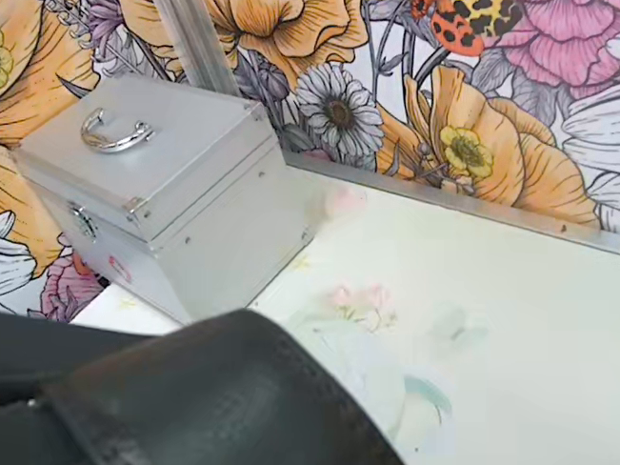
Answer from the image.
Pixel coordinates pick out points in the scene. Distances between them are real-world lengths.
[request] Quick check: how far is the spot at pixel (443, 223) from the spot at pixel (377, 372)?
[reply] 17.3 cm
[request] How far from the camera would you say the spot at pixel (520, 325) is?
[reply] 53.1 cm
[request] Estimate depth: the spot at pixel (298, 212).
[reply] 65.6 cm
